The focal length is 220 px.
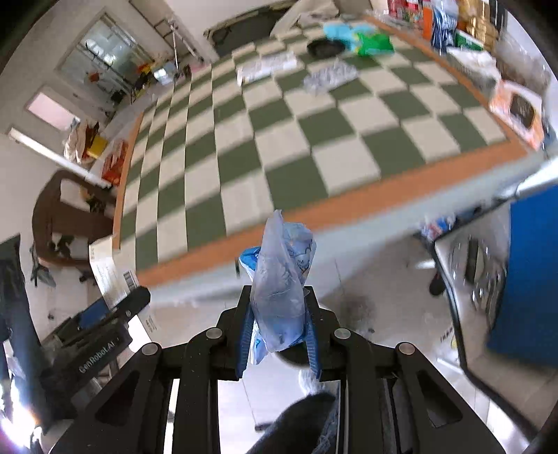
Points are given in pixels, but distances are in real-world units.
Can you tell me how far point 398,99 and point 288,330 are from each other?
1.334 feet

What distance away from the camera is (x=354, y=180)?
10.80 inches

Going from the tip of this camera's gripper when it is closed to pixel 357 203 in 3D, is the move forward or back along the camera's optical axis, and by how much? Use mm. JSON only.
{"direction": "forward", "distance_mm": 137}

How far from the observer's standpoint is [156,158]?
445mm

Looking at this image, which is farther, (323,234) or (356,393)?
(323,234)

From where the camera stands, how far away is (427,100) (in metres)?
0.26

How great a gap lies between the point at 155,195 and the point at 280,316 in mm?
420

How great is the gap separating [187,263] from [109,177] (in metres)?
2.37

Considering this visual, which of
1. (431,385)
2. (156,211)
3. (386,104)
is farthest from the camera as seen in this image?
(156,211)

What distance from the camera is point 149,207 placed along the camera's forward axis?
0.40 meters

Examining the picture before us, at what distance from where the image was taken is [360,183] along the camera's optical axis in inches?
10.66

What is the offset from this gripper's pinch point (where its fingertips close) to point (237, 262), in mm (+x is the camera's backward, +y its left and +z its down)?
(-173, 57, -4)

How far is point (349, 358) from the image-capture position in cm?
6.4

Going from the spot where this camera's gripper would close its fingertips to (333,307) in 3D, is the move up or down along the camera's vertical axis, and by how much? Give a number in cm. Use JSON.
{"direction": "down", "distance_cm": 27.5}

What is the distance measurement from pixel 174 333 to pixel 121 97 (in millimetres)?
5106

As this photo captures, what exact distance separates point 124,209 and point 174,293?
0.28 meters

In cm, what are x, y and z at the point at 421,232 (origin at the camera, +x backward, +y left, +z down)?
(-75.1, -60.0, -2.9)

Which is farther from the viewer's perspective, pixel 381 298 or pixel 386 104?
pixel 381 298

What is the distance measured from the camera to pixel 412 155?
0.25 metres

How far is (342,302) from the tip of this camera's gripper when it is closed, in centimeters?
87.3

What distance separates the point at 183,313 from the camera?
118.1 centimetres

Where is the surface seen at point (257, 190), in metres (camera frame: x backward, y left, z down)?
(-0.320, 0.029, -0.074)

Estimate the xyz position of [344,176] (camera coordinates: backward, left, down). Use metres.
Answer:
(-0.280, -0.094, -0.087)

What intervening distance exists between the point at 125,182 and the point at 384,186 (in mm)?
611

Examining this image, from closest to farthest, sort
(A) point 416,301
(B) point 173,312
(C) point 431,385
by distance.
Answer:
(C) point 431,385
(A) point 416,301
(B) point 173,312

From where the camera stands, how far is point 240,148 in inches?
13.97

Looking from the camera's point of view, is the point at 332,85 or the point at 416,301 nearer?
the point at 332,85
